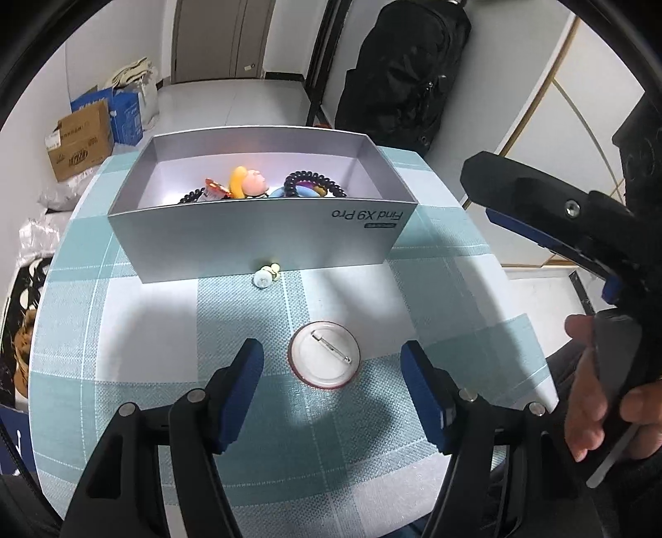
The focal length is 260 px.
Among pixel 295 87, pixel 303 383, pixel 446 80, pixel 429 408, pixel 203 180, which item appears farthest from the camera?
pixel 295 87

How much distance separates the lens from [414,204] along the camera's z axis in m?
0.147

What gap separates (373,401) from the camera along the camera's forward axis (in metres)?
0.136

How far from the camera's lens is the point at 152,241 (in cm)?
11.5

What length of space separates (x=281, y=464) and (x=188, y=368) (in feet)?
0.237

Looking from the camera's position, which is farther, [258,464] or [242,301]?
[242,301]

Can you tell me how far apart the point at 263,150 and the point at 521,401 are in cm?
30.1

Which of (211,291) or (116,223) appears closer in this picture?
(116,223)

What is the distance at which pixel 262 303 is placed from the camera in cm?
15.6

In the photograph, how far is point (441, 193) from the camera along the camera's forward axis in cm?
28.7

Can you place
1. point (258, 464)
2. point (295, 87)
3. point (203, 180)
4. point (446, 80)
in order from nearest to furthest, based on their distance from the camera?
point (258, 464)
point (203, 180)
point (446, 80)
point (295, 87)

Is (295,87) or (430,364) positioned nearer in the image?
(430,364)

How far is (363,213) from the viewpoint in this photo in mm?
143

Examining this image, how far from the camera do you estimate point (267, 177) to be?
205mm

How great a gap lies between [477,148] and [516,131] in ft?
0.298

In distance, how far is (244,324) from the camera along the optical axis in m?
0.145

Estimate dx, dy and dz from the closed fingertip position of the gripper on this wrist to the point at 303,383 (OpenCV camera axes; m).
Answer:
(-0.015, 0.022, 0.004)

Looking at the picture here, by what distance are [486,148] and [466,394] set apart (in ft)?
1.479

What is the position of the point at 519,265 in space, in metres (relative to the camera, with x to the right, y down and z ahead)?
(0.744, -0.065, 0.800)

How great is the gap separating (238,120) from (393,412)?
58.85 inches

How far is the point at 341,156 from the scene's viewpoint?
207mm

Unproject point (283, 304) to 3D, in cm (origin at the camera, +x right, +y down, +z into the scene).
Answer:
(-3.0, 1.4, 15.9)

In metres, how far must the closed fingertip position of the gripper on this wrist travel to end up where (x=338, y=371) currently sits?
0.019

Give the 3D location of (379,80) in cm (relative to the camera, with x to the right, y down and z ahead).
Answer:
(9.2, -38.0, 36.1)

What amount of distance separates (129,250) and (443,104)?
0.545 m

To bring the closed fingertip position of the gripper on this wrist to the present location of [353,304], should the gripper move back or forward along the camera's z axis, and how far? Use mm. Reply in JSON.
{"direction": "forward", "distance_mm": 40}

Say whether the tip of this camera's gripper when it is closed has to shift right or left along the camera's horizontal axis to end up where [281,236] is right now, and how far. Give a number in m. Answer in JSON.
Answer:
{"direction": "left", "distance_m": 0.028}
